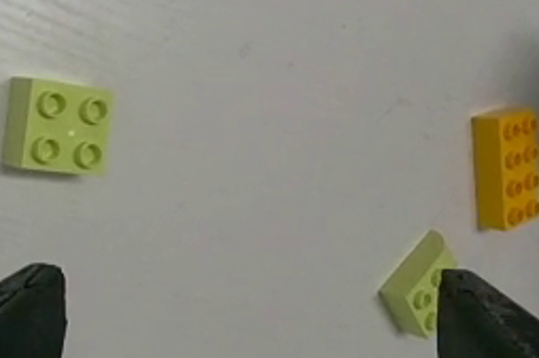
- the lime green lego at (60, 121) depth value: 292 millimetres
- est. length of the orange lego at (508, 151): 64 millimetres
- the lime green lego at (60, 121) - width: 36 millimetres
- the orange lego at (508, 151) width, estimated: 36 millimetres
